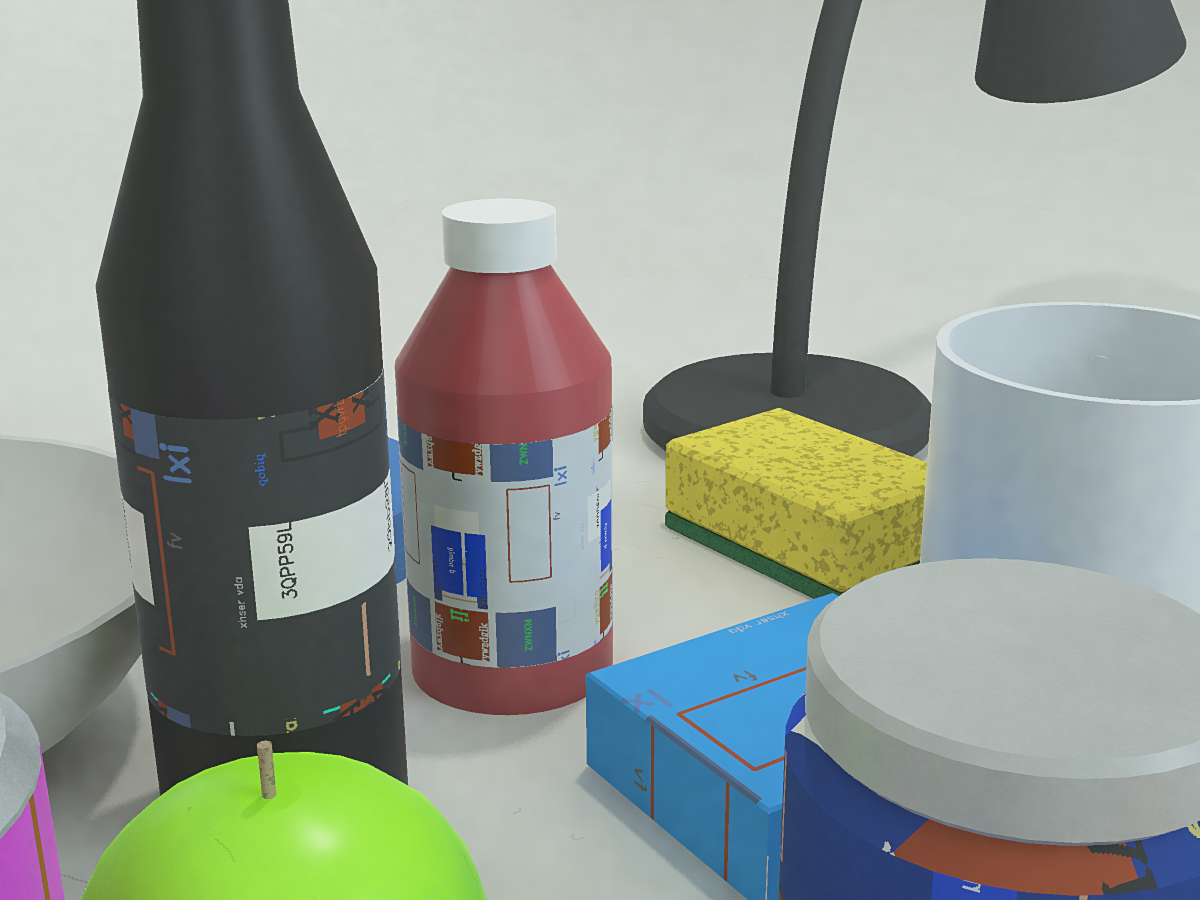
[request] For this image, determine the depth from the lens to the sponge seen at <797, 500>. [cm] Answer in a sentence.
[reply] The distance between the lens and the sponge seen at <797, 500> is 49.4 centimeters.
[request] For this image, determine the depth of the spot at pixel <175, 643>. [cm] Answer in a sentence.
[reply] The distance between the lens and the spot at pixel <175, 643> is 34.5 centimeters.
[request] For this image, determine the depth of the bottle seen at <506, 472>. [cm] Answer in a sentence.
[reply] The distance between the lens and the bottle seen at <506, 472> is 40.8 centimeters.
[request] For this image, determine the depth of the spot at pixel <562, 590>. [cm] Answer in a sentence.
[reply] The distance between the lens and the spot at pixel <562, 590> is 42.5 centimeters.
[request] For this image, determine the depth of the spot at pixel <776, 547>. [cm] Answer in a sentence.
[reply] The distance between the lens and the spot at pixel <776, 547> is 50.6 centimeters.
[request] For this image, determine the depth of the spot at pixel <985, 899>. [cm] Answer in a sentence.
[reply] The distance between the lens and the spot at pixel <985, 899> is 23.4 centimeters.
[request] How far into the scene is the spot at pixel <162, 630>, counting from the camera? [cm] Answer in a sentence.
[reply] The distance between the lens and the spot at pixel <162, 630> is 34.7 centimeters.
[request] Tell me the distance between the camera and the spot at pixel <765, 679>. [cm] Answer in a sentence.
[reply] From the lens, the spot at pixel <765, 679> is about 39.5 centimeters away.
